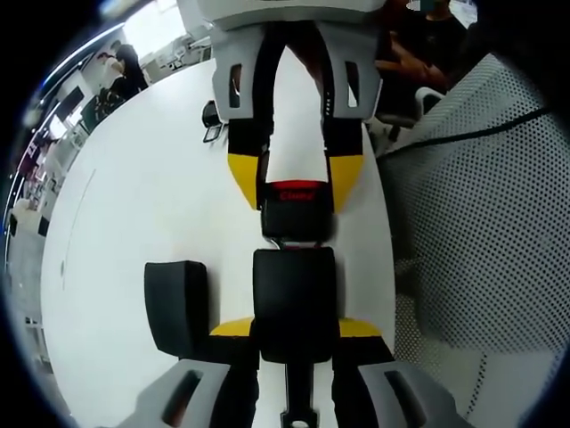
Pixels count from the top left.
### The surface at [355, 296] further away than the surface at [382, 214]?
no

### The surface at [160, 166] further away than the surface at [335, 232]?
yes

### What's the distance between the surface at [355, 296] and the surface at [304, 219] (cm)? A rough figure will do.
~7 centimetres

### what is distance of the surface at [298, 187] to the camera
Measure in cm. A rough figure will do.
~13 centimetres

### Work out how far the surface at [382, 214] is from the surface at [298, 187]. Measure in cm. A rough figure will do.
~8 centimetres

